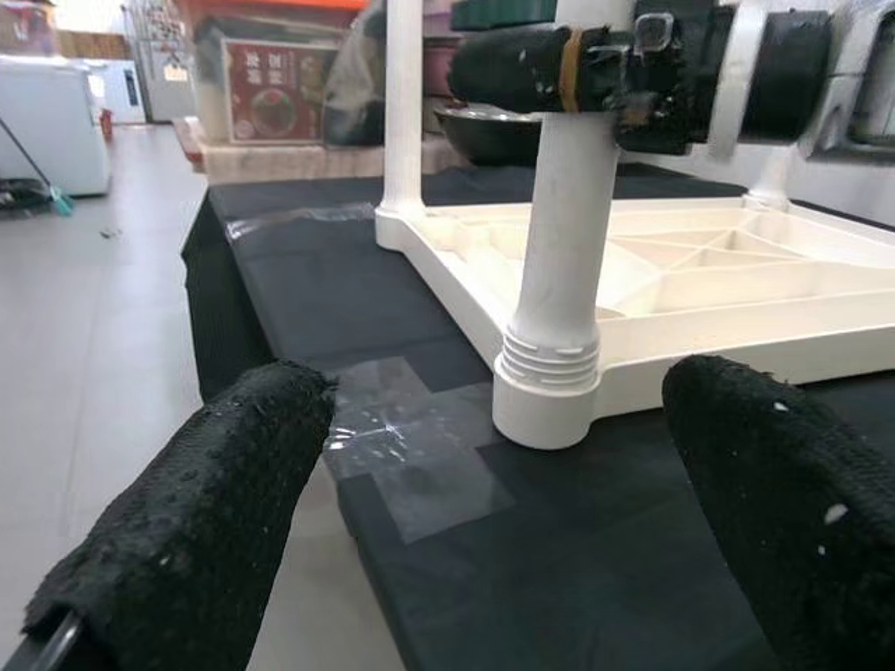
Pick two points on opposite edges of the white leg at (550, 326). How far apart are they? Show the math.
Actual size ≈ 16.2 cm
Edge pixels: (541, 448), (567, 115)
Size in pixels = sqrt((567 - 541)^2 + (448 - 115)^2) = 334 px
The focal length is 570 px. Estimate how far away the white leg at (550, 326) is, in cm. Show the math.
Depth = focal length * actual size / size in pixels = 570 * 16.2 / 334 = 27.6 cm
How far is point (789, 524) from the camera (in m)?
0.068
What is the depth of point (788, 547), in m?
0.068
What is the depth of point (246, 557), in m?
0.068
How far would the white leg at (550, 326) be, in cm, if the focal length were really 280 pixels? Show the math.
Depth = focal length * actual size / size in pixels = 280 * 16.2 / 334 = 13.6 cm
